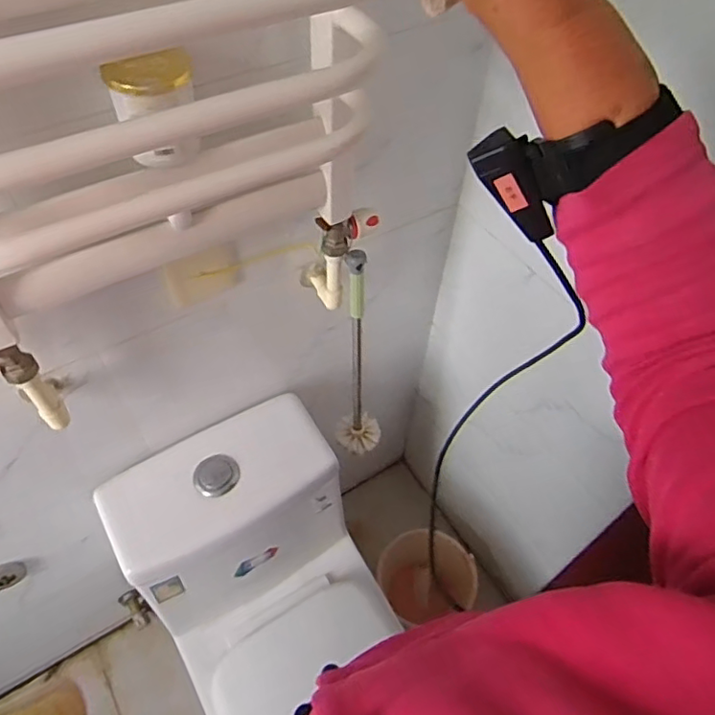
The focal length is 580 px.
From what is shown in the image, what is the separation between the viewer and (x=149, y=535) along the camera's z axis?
90.2 cm

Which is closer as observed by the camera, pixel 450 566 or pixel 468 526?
pixel 450 566

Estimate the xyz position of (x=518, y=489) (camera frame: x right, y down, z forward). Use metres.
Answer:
(0.341, 0.278, 1.220)

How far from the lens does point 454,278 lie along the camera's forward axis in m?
1.077

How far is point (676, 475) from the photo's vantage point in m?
0.290

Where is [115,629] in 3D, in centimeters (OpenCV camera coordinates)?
(-60.3, 67.7, 144.2)

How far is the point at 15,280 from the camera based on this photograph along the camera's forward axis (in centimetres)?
56.1

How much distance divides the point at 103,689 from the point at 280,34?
1.487m

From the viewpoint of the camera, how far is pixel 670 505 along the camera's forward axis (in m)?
0.284

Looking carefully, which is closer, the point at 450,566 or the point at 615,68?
the point at 615,68

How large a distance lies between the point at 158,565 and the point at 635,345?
0.803m

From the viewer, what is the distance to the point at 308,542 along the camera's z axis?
1.122m

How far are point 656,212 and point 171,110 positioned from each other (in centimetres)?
39.8

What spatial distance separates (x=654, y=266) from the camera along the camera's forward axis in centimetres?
32.1

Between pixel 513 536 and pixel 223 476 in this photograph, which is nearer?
pixel 223 476

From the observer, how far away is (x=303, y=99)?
0.512m

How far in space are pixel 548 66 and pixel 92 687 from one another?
1.605m

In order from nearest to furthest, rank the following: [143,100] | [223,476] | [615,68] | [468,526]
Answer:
[615,68]
[143,100]
[223,476]
[468,526]

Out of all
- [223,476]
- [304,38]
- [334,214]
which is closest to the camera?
[304,38]

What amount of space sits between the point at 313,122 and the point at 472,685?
1.747 ft

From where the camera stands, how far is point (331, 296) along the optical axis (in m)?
0.841

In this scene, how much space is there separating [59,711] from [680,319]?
1.982ft

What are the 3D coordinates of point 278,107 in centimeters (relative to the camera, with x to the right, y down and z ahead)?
(-7.1, -22.3, 51.7)
